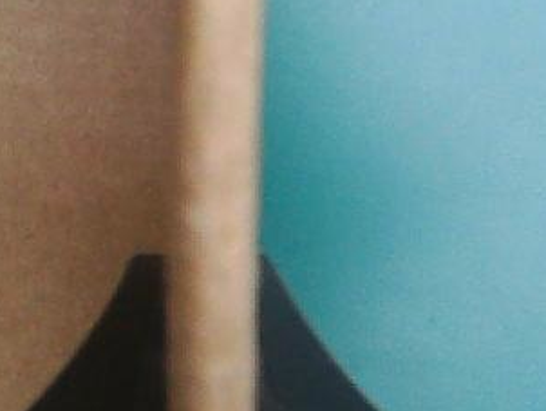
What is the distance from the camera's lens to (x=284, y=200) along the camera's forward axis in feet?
0.710

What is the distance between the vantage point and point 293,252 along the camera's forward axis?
219 mm

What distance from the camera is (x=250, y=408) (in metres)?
0.084

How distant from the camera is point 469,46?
8.24 inches

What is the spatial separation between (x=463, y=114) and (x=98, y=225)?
0.310 ft

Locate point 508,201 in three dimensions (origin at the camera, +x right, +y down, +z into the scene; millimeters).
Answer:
(55, -1, 217)

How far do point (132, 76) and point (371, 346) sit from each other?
0.328 ft

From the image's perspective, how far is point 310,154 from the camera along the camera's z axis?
0.214 m

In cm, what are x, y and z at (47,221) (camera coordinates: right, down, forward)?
(-4.1, 0.3, 16.3)

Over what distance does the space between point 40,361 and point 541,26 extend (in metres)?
0.132

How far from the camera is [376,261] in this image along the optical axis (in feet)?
0.720

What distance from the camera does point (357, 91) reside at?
0.211m

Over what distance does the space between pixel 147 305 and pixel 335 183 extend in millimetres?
117

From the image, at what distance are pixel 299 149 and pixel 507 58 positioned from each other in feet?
0.171

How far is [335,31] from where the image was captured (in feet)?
0.684

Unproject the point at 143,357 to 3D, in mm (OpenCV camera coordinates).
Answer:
(-13, 15, 93)

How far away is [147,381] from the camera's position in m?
0.089
